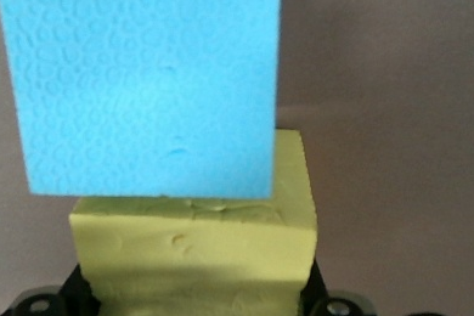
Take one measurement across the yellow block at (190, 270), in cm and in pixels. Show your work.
True size ≈ 6.2 cm
Edges: (90, 285), (315, 252)
Apparent size = √((315 - 90)² + (285 - 252)²) = 227 px
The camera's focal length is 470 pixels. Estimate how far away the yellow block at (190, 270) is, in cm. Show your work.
Distance = focal length × true size / apparent size = 470 × 6.2 / 227 = 12.8 cm
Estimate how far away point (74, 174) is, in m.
0.11
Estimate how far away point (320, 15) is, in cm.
15.8
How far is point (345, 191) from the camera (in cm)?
18.1
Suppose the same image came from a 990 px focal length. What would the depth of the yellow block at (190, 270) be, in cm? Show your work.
Distance = focal length × true size / apparent size = 990 × 6.2 / 227 = 27.0 cm
